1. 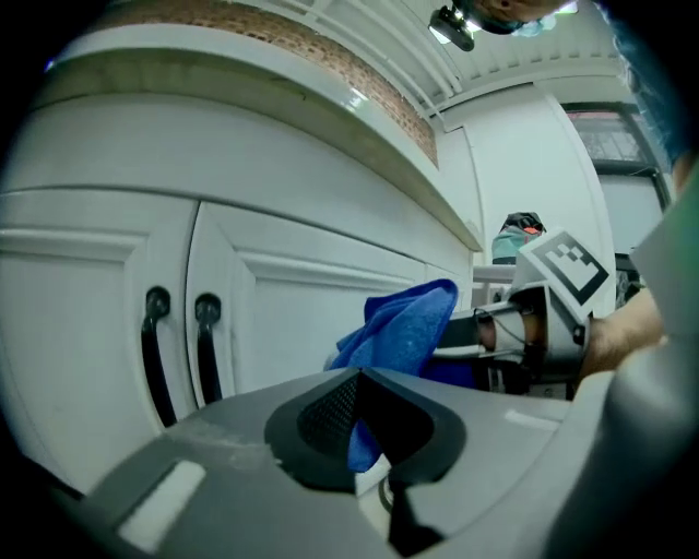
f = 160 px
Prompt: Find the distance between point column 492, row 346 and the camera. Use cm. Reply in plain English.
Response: The picture puts point column 492, row 346 at a depth of 8.4 cm.

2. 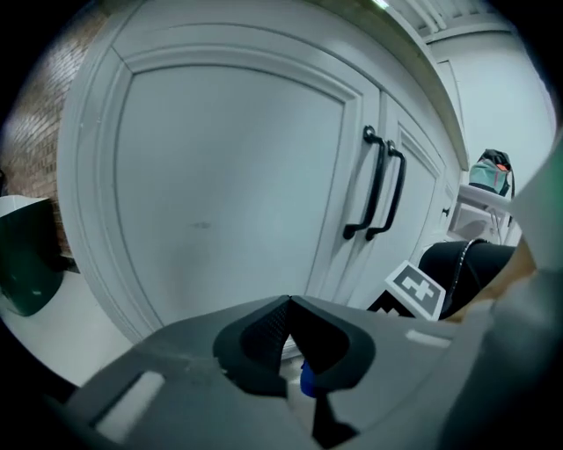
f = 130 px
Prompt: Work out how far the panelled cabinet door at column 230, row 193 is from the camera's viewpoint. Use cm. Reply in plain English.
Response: The z-distance from the camera to the panelled cabinet door at column 230, row 193 is 9.5 cm.

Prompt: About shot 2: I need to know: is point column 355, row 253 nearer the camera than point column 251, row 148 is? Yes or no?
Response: No

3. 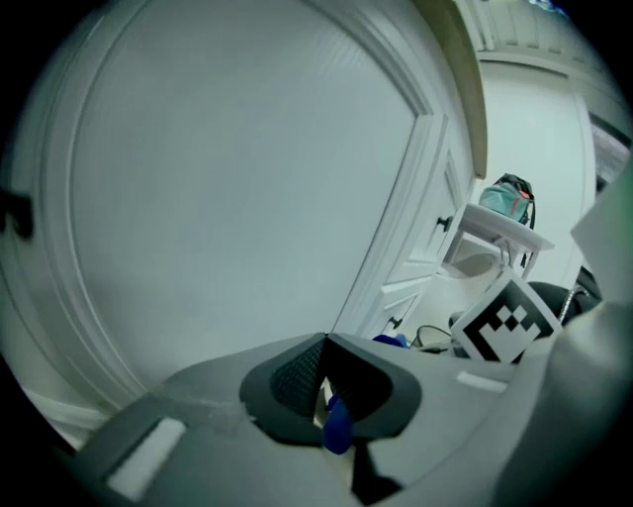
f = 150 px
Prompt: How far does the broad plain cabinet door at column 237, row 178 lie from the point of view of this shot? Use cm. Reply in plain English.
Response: From the lens, the broad plain cabinet door at column 237, row 178 is about 5.4 cm away.

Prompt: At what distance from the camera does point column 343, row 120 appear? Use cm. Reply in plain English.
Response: In camera coordinates, point column 343, row 120 has a depth of 6.4 cm.

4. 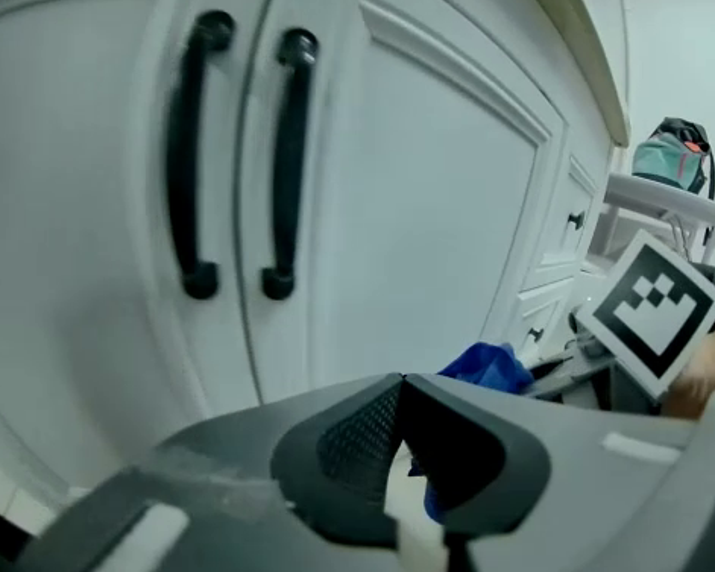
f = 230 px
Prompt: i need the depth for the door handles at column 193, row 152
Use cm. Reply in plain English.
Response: The door handles at column 193, row 152 appear at a camera distance of 7.3 cm.

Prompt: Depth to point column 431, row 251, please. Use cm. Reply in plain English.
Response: From the look of it, point column 431, row 251 is 15.6 cm from the camera.

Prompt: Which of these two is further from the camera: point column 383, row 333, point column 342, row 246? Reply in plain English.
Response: For point column 383, row 333 versus point column 342, row 246, the deeper object is point column 383, row 333.

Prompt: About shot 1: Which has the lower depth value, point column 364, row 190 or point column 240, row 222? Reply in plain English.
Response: Checking point column 364, row 190 against point column 240, row 222, the one with less depth is point column 240, row 222.

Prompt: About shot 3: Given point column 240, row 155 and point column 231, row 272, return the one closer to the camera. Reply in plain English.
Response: Looking at point column 240, row 155 and point column 231, row 272, what sits nearer the lens is point column 240, row 155.

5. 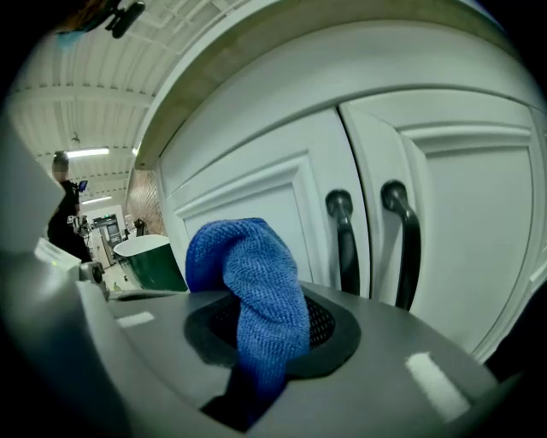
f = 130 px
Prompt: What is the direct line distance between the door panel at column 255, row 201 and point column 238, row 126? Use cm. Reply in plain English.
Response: Taking depth into account, the door panel at column 255, row 201 and point column 238, row 126 are 7.7 cm apart.

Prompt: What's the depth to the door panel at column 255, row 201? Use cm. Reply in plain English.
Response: The range from the camera to the door panel at column 255, row 201 is 12.5 cm.

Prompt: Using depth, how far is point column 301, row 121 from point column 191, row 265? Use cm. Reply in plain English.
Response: The straight-line distance between point column 301, row 121 and point column 191, row 265 is 13.1 cm.

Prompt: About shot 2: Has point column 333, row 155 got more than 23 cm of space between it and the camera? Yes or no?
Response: No

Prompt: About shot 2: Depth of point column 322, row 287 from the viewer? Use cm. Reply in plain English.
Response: The camera depth at point column 322, row 287 is 16.3 cm.

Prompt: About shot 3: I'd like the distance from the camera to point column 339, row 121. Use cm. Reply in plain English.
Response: The estimated depth of point column 339, row 121 from the camera is 6.4 cm.

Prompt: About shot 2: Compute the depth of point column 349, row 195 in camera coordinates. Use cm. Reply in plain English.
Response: The depth of point column 349, row 195 is 12.5 cm.

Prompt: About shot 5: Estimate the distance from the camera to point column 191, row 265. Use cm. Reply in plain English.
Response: The z-distance from the camera to point column 191, row 265 is 7.2 cm.

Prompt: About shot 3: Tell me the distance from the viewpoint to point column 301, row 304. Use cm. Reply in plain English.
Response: Point column 301, row 304 sits 11.3 cm from the camera.

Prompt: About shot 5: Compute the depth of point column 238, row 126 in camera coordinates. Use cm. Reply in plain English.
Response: The distance from the camera to point column 238, row 126 is 10.8 cm.

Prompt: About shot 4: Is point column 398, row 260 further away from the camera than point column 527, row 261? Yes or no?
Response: No

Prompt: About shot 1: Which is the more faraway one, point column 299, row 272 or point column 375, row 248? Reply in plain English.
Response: From the camera's viewpoint, the farther of point column 299, row 272 and point column 375, row 248 is point column 375, row 248.

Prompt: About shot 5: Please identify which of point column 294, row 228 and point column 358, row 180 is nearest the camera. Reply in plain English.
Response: Of point column 294, row 228 and point column 358, row 180, the lower depth value goes to point column 358, row 180.

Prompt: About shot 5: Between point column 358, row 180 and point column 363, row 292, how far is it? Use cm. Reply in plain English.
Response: Going straight from point column 363, row 292 to point column 358, row 180 covers 9.3 cm.

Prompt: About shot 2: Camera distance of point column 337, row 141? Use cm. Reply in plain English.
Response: The distance between the lens and point column 337, row 141 is 10.5 cm.

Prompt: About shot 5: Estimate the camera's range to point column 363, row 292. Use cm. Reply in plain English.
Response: The distance from the camera to point column 363, row 292 is 8.9 cm.

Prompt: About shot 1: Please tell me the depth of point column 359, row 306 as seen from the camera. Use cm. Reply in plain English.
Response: Seen from the camera, point column 359, row 306 lies at a depth of 17.9 cm.

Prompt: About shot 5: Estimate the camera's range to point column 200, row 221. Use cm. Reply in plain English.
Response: From where the picture was taken, point column 200, row 221 is about 17.3 cm away.

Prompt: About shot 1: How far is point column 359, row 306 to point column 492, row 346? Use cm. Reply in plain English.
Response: Measured in 3D, the distance from point column 359, row 306 to point column 492, row 346 is 12.7 cm.

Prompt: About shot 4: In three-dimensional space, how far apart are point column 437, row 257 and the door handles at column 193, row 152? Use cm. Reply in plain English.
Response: The distance from point column 437, row 257 to the door handles at column 193, row 152 is 15.5 cm.

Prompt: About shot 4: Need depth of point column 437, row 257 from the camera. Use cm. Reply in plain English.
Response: The picture puts point column 437, row 257 at a depth of 16.1 cm.

